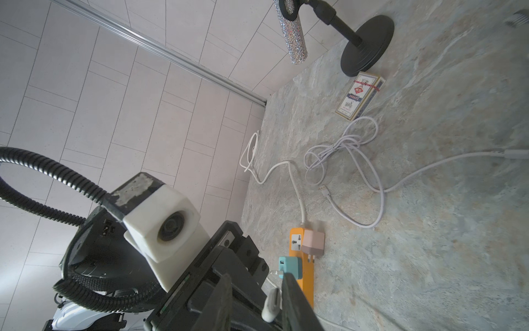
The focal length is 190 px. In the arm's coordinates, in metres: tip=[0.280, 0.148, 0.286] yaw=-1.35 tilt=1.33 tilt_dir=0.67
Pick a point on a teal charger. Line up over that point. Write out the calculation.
Teal charger: pixel (291, 264)
Where the gripper would land: (472, 300)
Offset right in the picture ≈ -0.233 m
Offset up in the picture ≈ 0.063 m
Picture right, in the arm's axes = (cos(yaw), sin(yaw)) = (cos(-1.35), sin(-1.35)) = (0.219, -0.976)
Picture up, in the arm's axes = (-sin(yaw), cos(yaw)) = (0.976, 0.219)
Move = offset right × picture right + offset up × picture up = -0.233 × (0.219, -0.976) + 0.063 × (0.976, 0.219) = (0.010, 0.241) m
New position = tip + move = (0.280, 0.148) + (0.010, 0.241) = (0.290, 0.389) m
Distance to move = √(0.010² + 0.241²) = 0.241 m
Lined up to begin with (within 0.02 m)? 0.241 ≥ 0.02, so no
